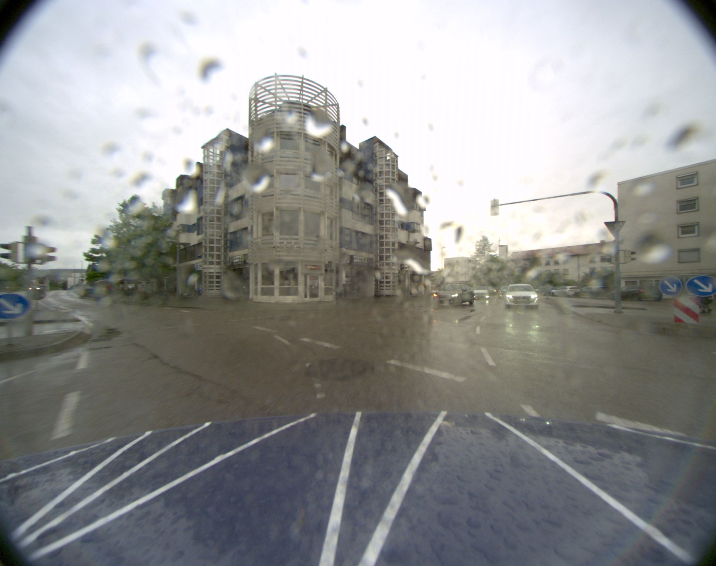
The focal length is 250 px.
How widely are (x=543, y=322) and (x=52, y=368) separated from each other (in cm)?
1358

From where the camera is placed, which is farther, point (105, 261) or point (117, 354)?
point (105, 261)

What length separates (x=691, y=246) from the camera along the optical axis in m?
27.3

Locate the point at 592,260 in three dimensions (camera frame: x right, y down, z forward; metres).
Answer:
(55.51, -6.11, 59.81)

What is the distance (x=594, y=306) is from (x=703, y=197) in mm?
28319

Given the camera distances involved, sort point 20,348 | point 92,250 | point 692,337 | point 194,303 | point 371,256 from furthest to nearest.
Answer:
point 92,250, point 371,256, point 194,303, point 692,337, point 20,348

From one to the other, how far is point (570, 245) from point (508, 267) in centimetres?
1628

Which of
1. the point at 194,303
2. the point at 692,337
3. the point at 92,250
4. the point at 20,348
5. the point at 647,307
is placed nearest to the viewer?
the point at 20,348

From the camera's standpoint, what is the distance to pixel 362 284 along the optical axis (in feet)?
90.8

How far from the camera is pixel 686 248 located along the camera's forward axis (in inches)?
1083

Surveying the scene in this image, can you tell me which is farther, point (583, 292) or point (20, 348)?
point (583, 292)

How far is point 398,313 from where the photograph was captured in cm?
1271

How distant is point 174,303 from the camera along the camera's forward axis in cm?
2048

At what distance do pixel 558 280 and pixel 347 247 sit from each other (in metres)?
58.6

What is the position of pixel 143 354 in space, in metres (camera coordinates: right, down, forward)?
(-5.16, 1.65, 6.02)

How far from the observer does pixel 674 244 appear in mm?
28171

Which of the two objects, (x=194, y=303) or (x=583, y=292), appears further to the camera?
(x=583, y=292)

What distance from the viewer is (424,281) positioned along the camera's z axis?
38055 mm

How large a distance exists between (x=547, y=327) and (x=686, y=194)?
1460 inches

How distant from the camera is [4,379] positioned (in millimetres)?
4509

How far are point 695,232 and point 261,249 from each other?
44630 millimetres

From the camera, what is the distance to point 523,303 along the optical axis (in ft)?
49.1

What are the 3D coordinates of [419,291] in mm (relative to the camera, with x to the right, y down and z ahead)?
(8846, 775, 37196)
